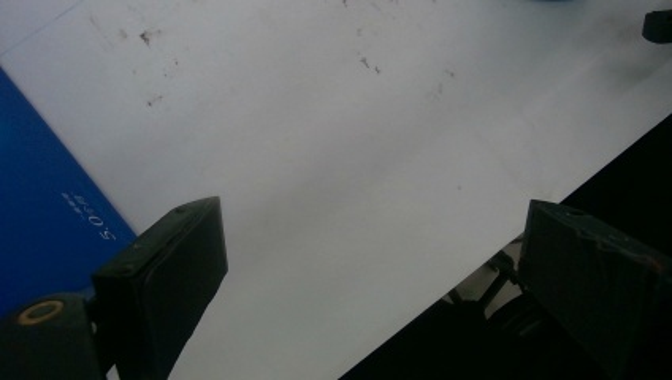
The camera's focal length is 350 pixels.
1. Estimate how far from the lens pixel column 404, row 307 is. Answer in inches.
9.4 in
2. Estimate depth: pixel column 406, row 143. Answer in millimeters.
237 mm
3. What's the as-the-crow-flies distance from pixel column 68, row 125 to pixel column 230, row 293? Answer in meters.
0.148 m
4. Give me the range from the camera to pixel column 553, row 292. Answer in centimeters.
8.2 cm
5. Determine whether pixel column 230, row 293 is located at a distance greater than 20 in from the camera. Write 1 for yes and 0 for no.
0
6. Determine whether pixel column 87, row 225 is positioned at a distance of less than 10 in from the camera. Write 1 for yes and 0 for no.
1
